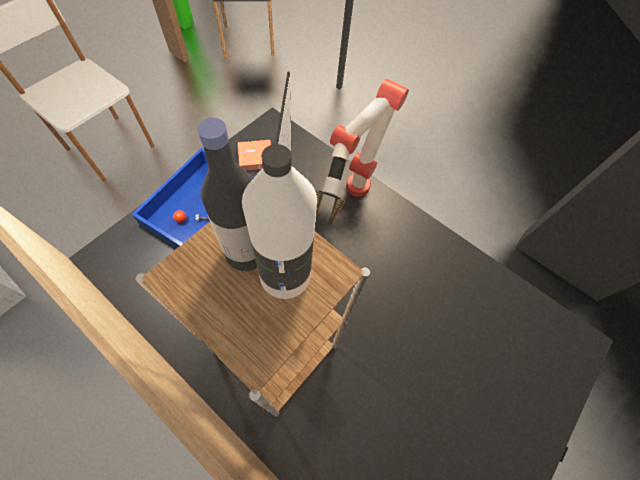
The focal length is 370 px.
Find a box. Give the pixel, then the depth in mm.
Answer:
(251, 154), 1525 mm

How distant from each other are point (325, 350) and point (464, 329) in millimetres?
489

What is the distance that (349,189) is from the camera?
1482mm

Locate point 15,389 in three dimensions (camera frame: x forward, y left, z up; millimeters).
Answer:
(1751, 1458, -716)

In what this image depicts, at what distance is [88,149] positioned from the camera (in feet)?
7.996

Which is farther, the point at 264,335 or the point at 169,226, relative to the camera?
the point at 169,226

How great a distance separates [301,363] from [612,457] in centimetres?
185.6

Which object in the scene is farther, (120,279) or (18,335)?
(18,335)

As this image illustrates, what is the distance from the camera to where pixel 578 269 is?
81.20 inches

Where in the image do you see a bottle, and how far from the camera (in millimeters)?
(225, 195), 453 millimeters

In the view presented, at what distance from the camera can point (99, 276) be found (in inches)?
50.40

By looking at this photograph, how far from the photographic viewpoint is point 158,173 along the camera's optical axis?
237.8 centimetres

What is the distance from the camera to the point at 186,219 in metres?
1.401

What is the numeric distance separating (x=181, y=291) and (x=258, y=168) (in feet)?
3.263

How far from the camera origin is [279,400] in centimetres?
111.7

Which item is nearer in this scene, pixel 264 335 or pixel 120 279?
pixel 264 335

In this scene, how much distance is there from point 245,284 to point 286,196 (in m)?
0.282

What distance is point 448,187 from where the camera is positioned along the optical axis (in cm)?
245.5

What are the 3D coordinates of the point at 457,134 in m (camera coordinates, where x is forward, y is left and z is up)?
(2.685, -1.009, 0.774)
